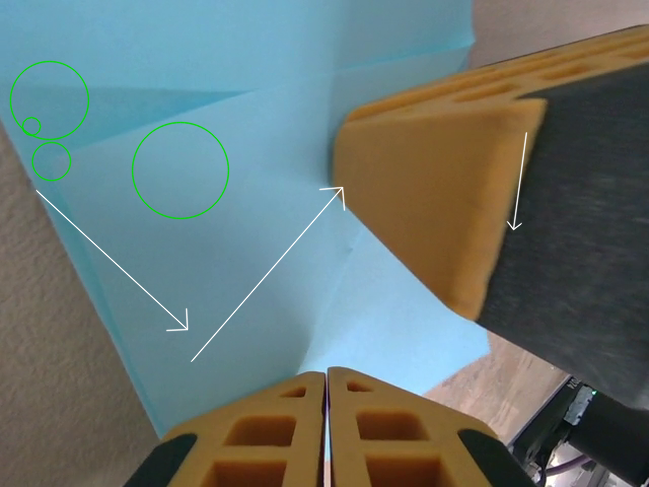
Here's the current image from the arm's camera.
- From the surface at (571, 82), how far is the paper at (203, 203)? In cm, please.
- It's about 5.8 cm.
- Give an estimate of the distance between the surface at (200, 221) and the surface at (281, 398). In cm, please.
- Approximately 3.7 cm.
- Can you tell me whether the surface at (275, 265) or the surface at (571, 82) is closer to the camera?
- The surface at (571, 82), I think.
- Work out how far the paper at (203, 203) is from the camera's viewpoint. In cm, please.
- Roughly 7.0 cm from the viewpoint.
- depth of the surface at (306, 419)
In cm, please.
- About 6.8 cm.
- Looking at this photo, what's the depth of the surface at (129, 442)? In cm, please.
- It's roughly 7.8 cm from the lens.
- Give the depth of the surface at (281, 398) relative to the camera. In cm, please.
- Depth: 7.6 cm.
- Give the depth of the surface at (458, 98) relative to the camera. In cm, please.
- It's about 6.8 cm away.
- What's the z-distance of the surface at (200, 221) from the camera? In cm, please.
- The depth is 7.0 cm.
